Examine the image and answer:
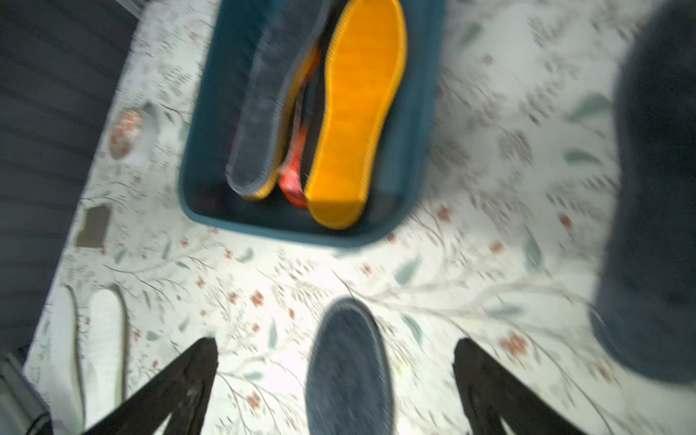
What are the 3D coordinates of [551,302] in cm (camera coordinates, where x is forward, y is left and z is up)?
(18.1, -16.0, -6.2)

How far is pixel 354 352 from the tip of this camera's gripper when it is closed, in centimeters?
14.4

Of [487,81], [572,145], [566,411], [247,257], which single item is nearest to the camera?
[566,411]

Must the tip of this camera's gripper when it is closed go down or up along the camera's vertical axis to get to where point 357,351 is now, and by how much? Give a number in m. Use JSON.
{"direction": "down", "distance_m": 0.066}

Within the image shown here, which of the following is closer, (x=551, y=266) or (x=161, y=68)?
(x=551, y=266)

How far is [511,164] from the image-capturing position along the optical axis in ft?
0.679

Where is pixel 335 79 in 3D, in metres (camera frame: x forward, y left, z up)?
(0.246, 0.002, 0.126)

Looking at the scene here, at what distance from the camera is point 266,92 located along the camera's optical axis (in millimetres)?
265

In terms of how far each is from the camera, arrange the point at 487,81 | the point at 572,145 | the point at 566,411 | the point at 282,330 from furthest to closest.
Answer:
the point at 282,330
the point at 487,81
the point at 572,145
the point at 566,411

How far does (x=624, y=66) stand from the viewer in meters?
0.189

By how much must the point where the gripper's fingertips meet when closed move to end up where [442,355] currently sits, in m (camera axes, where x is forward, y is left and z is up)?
(0.106, -0.086, -0.059)

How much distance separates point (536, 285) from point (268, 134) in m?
0.267

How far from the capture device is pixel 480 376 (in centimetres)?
7.9

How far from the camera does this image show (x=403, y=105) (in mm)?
246

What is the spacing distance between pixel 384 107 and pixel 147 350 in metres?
0.412

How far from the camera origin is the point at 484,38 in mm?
233

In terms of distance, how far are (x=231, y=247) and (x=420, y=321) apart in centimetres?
23.1

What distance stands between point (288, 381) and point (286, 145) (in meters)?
0.227

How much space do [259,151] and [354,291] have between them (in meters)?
0.166

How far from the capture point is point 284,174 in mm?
269

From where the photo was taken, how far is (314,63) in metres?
0.271

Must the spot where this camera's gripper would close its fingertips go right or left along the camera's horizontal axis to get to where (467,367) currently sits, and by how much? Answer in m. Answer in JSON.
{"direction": "right", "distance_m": 0.046}

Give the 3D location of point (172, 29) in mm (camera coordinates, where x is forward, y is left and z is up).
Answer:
(452, 305, 318)

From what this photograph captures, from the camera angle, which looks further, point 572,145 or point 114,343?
point 114,343

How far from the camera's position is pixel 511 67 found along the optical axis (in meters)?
0.220

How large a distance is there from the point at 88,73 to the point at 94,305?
0.447 meters

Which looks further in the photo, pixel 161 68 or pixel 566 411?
pixel 161 68
